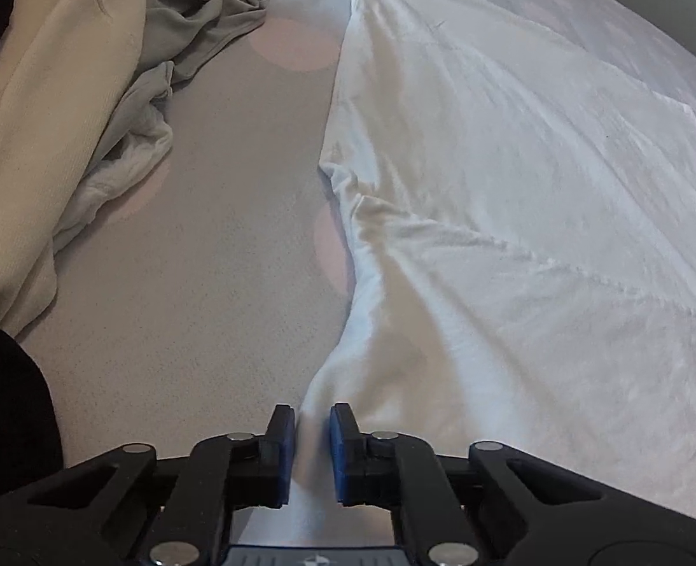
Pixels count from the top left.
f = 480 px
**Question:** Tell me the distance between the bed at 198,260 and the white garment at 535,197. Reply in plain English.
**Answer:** About 21.5 cm apart.

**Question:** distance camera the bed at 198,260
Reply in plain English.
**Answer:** About 20.5 cm from the camera.

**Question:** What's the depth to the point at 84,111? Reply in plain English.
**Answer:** 18.3 cm from the camera.

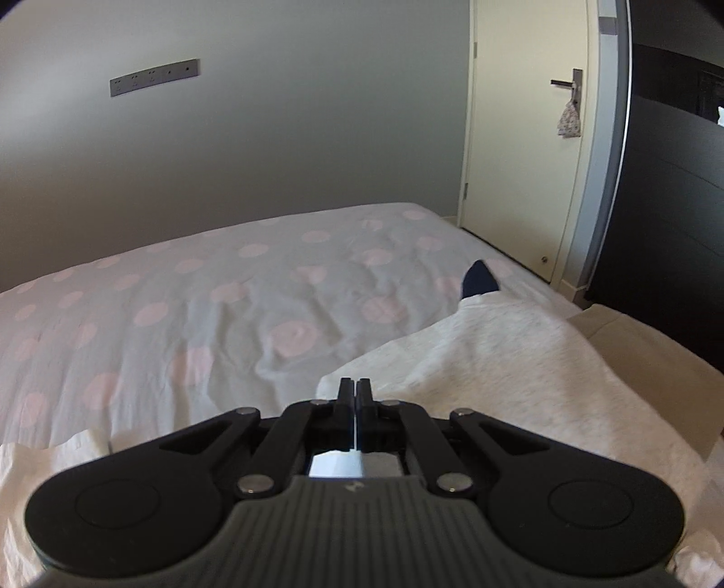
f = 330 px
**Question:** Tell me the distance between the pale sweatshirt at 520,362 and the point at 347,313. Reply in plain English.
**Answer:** About 31.9 cm apart.

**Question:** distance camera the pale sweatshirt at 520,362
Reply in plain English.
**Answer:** About 24.4 cm from the camera.

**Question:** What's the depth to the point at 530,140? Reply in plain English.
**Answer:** 139.3 cm from the camera.

